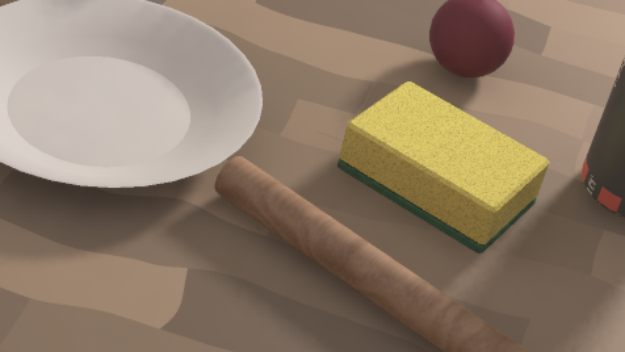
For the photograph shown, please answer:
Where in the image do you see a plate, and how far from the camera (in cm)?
(97, 89), 79.7 cm

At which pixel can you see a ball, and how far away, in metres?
(472, 34), 0.844 metres

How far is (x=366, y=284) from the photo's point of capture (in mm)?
689

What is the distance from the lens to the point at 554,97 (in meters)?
0.883

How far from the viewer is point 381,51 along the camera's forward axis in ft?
2.920

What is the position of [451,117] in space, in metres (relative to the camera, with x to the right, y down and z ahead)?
(0.083, -0.035, 0.785)

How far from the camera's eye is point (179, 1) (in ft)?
2.935

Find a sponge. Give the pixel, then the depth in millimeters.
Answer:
[443,166], 747 millimeters

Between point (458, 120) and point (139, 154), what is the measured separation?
19.0cm

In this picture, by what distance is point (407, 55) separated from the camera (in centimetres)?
89.2

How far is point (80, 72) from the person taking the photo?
807 mm

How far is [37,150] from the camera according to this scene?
744 mm

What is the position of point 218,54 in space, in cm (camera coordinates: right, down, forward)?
(-5.9, -7.6, 82.0)

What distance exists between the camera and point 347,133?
0.767 m

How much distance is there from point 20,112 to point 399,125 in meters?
0.222
